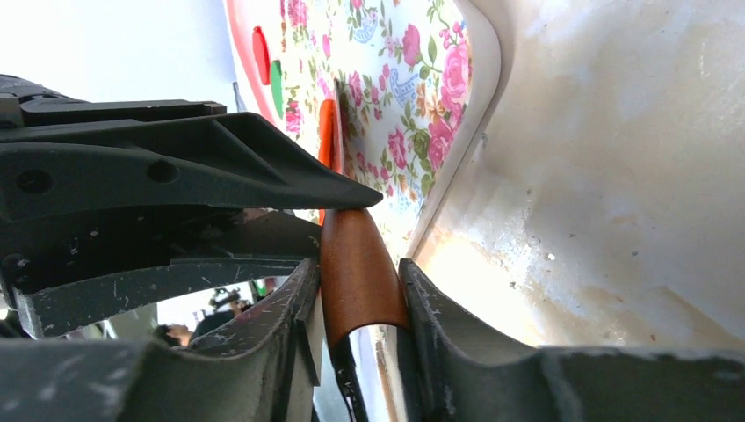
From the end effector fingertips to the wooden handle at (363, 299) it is 4.7 cm.
